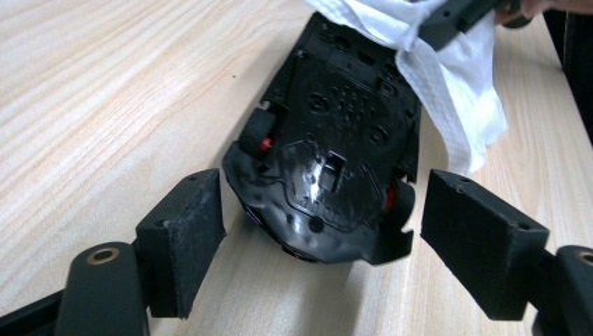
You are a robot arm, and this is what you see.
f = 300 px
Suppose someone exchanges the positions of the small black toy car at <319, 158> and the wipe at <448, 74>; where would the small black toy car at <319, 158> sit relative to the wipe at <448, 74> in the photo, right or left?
Right.

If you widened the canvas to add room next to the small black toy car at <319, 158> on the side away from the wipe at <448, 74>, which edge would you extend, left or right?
Left.

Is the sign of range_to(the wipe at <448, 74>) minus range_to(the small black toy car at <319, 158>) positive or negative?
Positive.

